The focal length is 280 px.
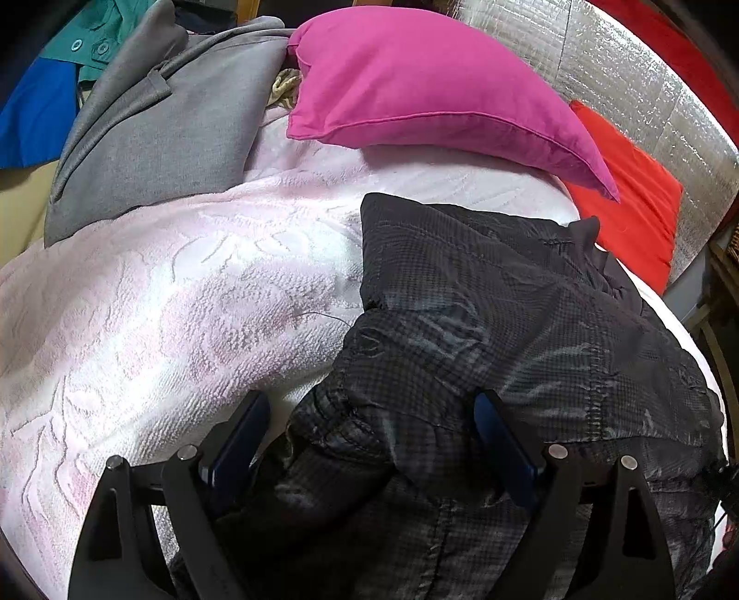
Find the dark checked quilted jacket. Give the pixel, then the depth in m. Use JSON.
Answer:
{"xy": [485, 323], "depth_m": 0.129}

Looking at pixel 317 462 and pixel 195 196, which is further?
pixel 195 196

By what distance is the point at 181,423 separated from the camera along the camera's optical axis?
0.097m

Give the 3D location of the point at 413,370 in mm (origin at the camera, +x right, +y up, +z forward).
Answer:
(18, -23, 115)

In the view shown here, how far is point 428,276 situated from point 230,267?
0.128 meters

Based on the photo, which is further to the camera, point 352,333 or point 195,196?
point 195,196

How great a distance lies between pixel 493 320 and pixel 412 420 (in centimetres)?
6.6

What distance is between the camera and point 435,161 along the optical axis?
0.898 ft

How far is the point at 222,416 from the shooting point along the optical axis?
10.6 centimetres

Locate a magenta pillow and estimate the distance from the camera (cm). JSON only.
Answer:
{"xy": [416, 88], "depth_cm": 15.0}

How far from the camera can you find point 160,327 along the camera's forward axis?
0.451ft

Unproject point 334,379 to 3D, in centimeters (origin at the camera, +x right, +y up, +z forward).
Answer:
(-1.4, -2.6, 11.1)

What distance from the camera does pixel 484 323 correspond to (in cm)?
12.9

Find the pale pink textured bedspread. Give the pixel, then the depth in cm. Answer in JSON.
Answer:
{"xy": [162, 300], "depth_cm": 15.1}

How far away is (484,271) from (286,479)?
15.2cm

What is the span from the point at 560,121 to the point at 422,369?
26.6 cm

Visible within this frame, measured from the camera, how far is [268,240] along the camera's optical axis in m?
0.202

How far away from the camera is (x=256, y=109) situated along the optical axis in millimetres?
244

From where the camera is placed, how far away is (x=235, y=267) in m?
0.174

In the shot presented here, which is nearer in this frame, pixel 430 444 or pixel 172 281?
pixel 430 444
